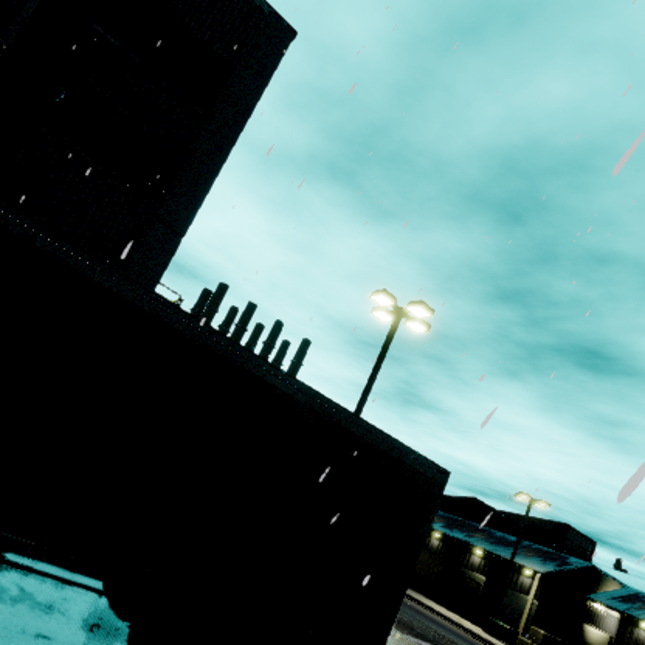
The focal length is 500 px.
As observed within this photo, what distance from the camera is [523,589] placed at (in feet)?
141

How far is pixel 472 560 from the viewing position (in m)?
47.7

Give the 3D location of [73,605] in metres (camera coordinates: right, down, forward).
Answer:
(-3.55, 4.01, 6.28)

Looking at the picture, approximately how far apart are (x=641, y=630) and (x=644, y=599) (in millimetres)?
2864

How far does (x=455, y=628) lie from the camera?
2942 centimetres

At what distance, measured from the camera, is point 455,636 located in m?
25.5

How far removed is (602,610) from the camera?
135 feet

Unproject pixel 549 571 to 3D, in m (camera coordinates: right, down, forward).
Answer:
(16.32, 18.47, 37.64)

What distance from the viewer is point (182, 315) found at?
5.53 meters

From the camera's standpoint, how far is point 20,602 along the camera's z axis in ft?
18.3

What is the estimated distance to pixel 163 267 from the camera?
13026 millimetres

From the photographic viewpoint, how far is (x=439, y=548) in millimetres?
50805

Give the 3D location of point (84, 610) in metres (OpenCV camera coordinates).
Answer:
(-3.40, 4.09, 6.31)
